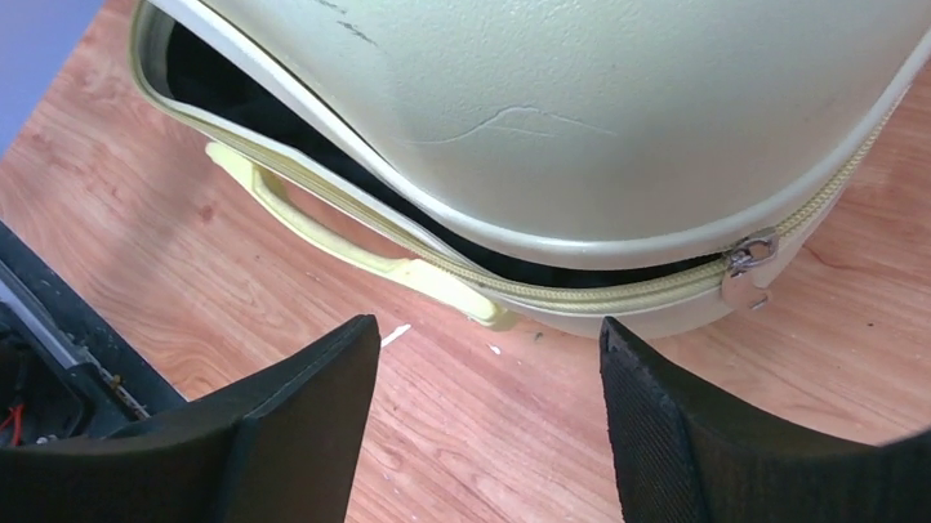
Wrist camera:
Projected onto the approach axis, the distance from the fingertips to the yellow handle @ (409,272) comes to 7.0cm.
The zip slider @ (751,254) lies ahead of the gripper tips, along the gripper axis, by 1.7cm.
The horizontal offset in the image from the tool tip to the yellow handle @ (409,272) is 3.6cm left.
